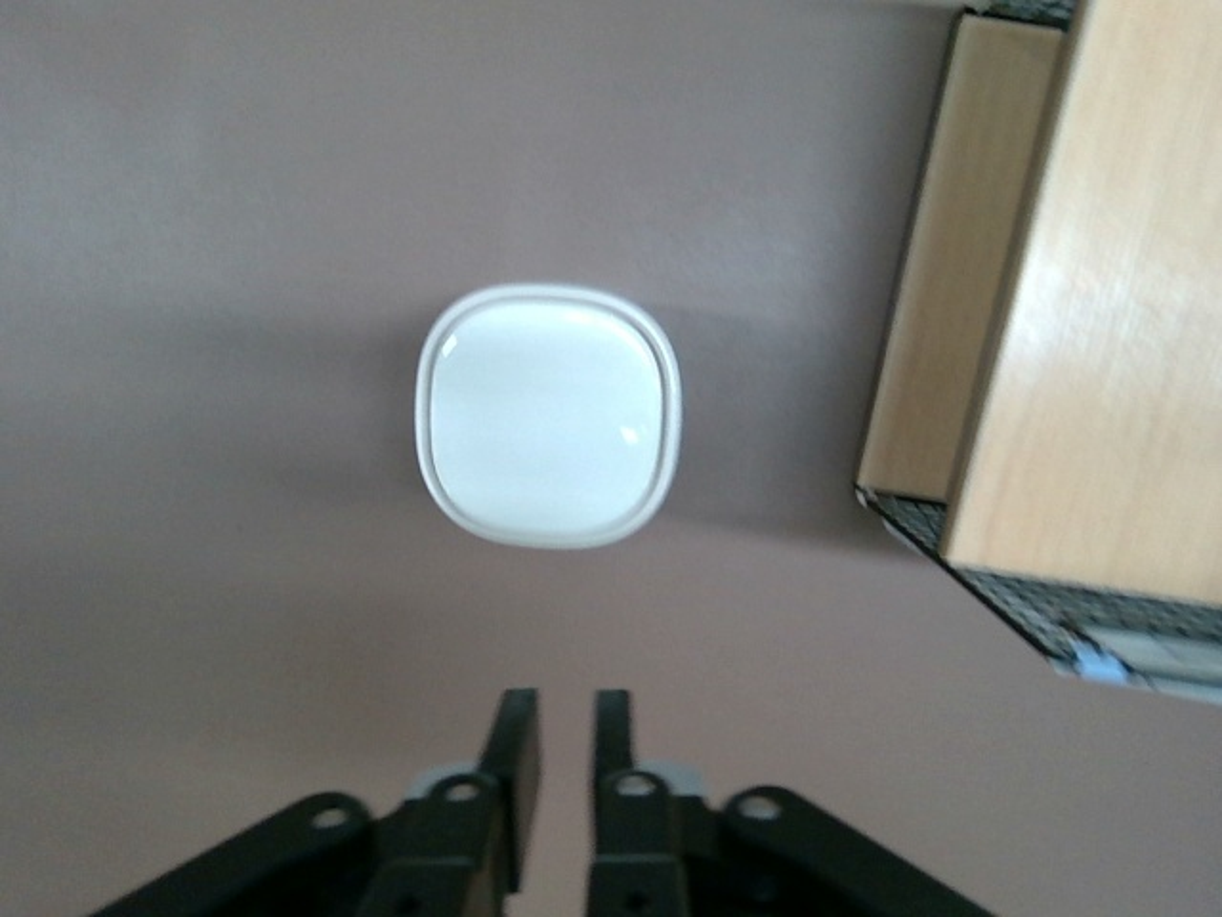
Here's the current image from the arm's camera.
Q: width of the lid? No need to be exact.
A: 13 centimeters
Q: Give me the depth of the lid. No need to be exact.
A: 36 centimeters
